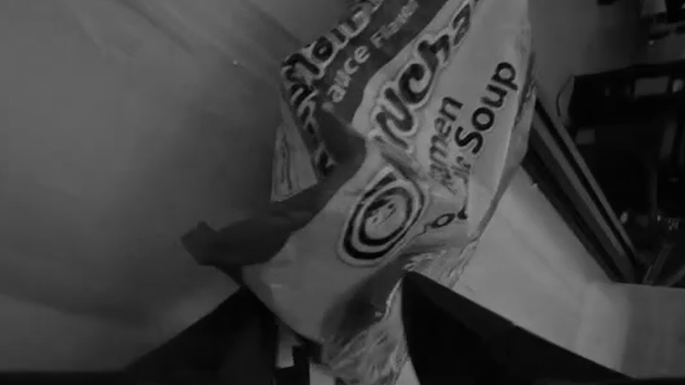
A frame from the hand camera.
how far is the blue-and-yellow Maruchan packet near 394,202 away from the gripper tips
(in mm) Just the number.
38

